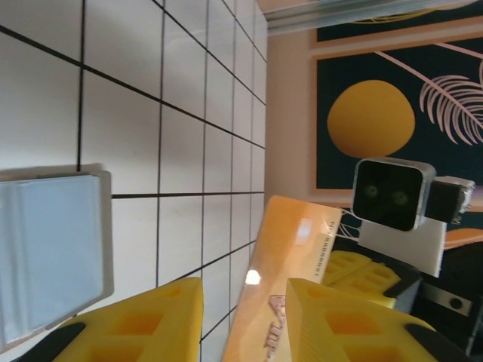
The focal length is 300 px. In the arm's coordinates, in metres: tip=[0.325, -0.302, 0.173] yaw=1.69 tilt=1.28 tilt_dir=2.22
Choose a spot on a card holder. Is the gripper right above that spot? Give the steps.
Card holder: pixel (49, 249)
Where the gripper would land: left of the image
Error right in the image: about 0.053 m
Error up in the image: about -0.004 m
Image right, in the arm's axes = (cos(yaw), sin(yaw)) = (cos(1.69), sin(1.69)) = (-0.119, 0.993)
Image up, in the arm's axes = (-sin(yaw), cos(yaw)) = (-0.993, -0.119)
Move = error right * image right + error up * image up = 0.053 * (-0.119, 0.993) + (-0.004) * (-0.993, -0.119) = (-0.002, 0.053) m
Target = tip + move = (0.325, -0.302) + (-0.002, 0.053) = (0.323, -0.249) m
Distance to move = sqrt((-0.002)^2 + 0.053^2) = 0.053 m
Lined up (within 0.02 m)? 0.053 >= 0.02, so no
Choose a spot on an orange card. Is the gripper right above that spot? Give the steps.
Orange card: pixel (290, 264)
Where the gripper would land: left of the image
Error right in the image: about 0.023 m
Error up in the image: about 0.004 m
Image right, in the arm's axes = (cos(yaw), sin(yaw)) = (cos(1.69), sin(1.69)) = (-0.119, 0.993)
Image up, in the arm's axes = (-sin(yaw), cos(yaw)) = (-0.993, -0.119)
Move = error right * image right + error up * image up = 0.023 * (-0.119, 0.993) + 0.004 * (-0.993, -0.119) = (-0.007, 0.022) m
Target = tip + move = (0.325, -0.302) + (-0.007, 0.022) = (0.318, -0.280) m
Distance to move = sqrt((-0.007)^2 + 0.022^2) = 0.023 m
Lined up (within 0.02 m)? 0.023 >= 0.02, so no
